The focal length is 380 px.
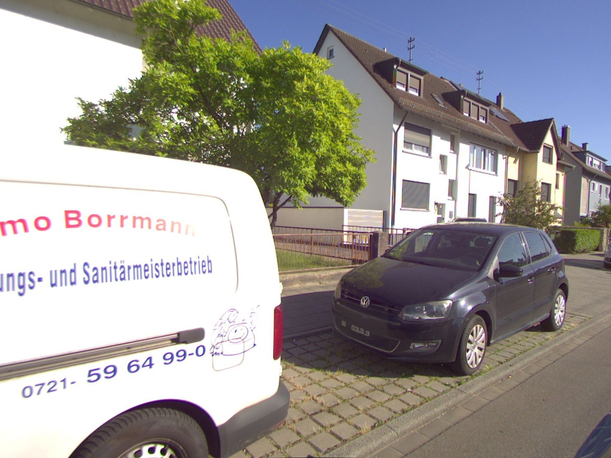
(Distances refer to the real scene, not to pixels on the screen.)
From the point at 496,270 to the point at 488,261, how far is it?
114 millimetres

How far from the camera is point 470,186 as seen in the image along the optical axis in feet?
72.1

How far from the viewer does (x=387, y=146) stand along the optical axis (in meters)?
17.8

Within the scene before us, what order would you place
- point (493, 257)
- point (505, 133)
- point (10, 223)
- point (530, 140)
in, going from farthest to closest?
point (530, 140) > point (505, 133) > point (493, 257) > point (10, 223)

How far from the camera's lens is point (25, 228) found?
4.90 ft

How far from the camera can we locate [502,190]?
24.6 meters

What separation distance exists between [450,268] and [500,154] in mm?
23834

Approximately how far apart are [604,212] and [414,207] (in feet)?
55.4

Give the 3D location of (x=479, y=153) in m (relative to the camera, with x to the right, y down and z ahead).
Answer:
(12.25, -5.11, 26.14)

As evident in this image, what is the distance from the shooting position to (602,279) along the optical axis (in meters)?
9.51

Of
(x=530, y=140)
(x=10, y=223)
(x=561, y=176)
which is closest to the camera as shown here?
(x=10, y=223)

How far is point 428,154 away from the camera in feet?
63.0

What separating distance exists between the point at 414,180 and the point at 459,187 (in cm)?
425

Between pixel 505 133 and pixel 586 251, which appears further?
pixel 505 133

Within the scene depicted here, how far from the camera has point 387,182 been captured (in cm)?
1786

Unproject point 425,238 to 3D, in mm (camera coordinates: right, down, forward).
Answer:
(1558, 122, 4843)

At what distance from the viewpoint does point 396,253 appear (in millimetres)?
4842

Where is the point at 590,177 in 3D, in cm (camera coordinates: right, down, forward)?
(2893, -504, 3749)

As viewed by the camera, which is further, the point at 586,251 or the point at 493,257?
the point at 586,251

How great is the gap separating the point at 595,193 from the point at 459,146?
27.5m

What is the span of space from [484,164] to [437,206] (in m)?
5.87

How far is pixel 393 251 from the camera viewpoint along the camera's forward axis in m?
4.95

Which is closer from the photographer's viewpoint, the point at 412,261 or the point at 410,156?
the point at 412,261
